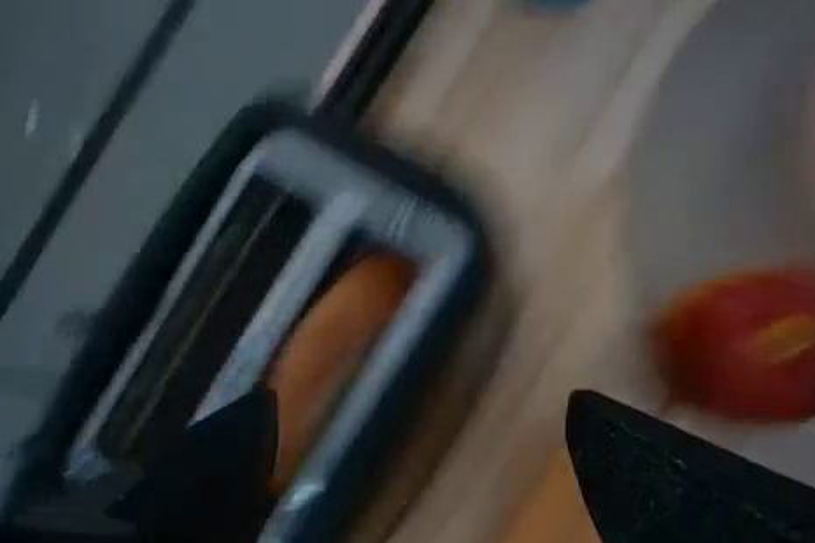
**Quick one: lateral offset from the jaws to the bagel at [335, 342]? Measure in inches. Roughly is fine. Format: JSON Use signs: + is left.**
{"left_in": 1}

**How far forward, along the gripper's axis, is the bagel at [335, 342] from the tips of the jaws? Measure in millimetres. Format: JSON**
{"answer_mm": 74}

